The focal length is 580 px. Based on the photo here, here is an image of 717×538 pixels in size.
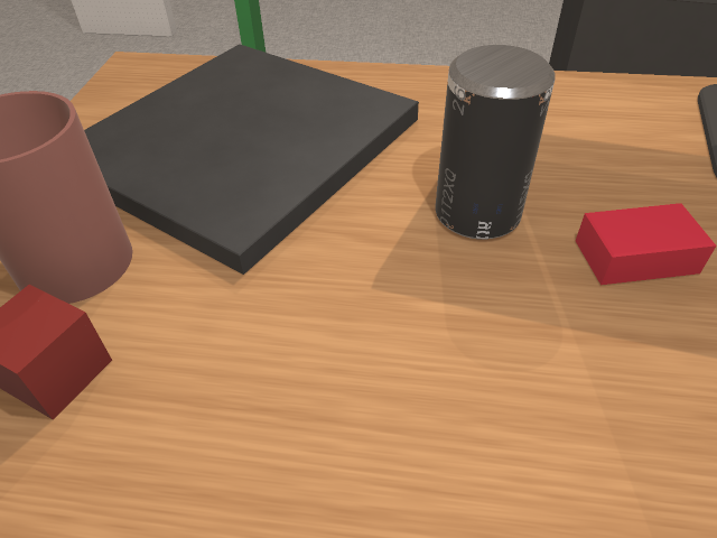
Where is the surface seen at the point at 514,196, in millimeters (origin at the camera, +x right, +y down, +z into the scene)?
(109, -50, 401)

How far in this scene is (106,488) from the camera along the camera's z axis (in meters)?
0.30

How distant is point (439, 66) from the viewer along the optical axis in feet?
2.03

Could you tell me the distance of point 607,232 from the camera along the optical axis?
1.277 ft

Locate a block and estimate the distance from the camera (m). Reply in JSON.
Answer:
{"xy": [643, 243], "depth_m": 0.381}

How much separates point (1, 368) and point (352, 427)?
0.19 meters

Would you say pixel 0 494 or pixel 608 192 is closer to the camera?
pixel 0 494

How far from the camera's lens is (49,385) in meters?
0.32

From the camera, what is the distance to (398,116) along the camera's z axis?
0.51 metres

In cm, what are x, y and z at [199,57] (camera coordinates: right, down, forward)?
(-17.7, -23.6, 64.4)

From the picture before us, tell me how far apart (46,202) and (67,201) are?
1.2 centimetres

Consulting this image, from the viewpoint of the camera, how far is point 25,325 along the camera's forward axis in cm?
32.0

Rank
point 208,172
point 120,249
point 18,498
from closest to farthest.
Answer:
point 18,498 < point 120,249 < point 208,172

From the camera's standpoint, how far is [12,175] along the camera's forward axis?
1.047 feet

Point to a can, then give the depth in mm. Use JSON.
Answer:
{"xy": [491, 138], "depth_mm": 363}

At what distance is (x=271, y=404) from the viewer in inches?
13.22

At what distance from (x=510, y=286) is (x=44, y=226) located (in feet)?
0.98

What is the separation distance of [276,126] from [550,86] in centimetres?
24.4

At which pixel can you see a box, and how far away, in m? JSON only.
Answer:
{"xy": [243, 150], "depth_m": 0.480}

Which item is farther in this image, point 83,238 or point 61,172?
point 83,238
